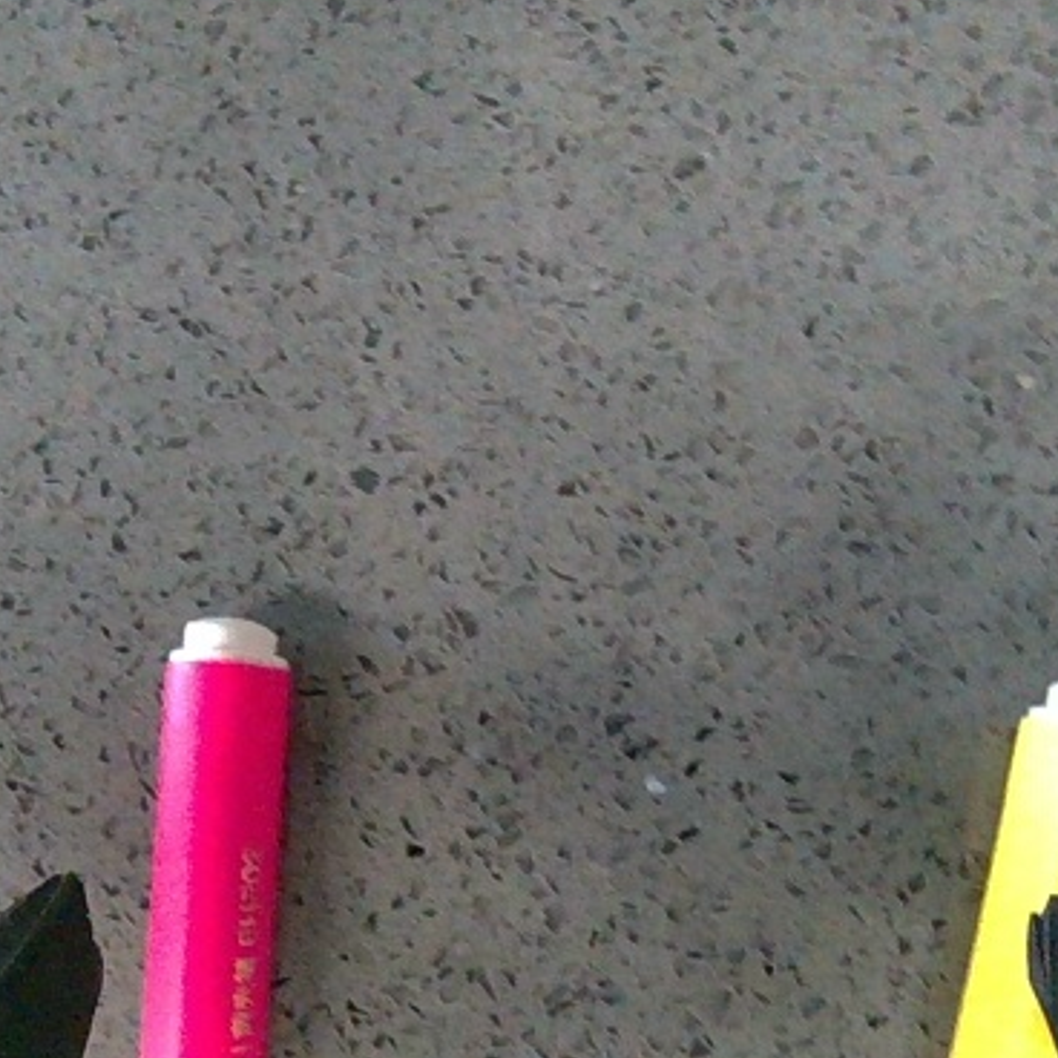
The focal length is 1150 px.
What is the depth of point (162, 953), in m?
0.139
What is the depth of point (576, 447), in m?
0.153
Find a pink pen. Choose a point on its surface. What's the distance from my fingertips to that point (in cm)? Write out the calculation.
Where the fingertips would meet: at (542, 915), depth ≈ 10.0 cm
Pink pen: at (225, 679), depth ≈ 14.1 cm
Ahead = object depth - fingertip depth = 14.1 - 10.0 = 4.1 cm
Right of the fingertips ≈ -3.6 cm
Down from the fingertips ≈ -2.0 cm
Distance = sqrt(ahead^2 + right^2 + down^2) = sqrt(4.1^2 + (-3.6)^2 + (-2.0)^2) = 5.8 cm
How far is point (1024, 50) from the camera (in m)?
0.154
